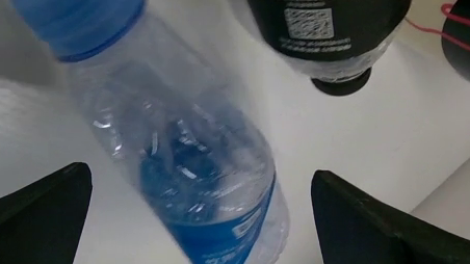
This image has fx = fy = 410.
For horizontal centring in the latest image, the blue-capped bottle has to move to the right.
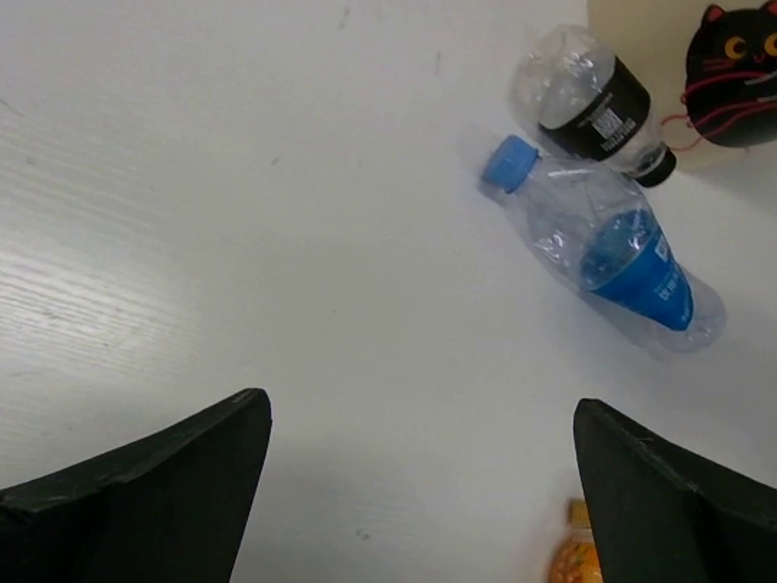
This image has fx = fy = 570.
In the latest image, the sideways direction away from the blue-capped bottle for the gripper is left.
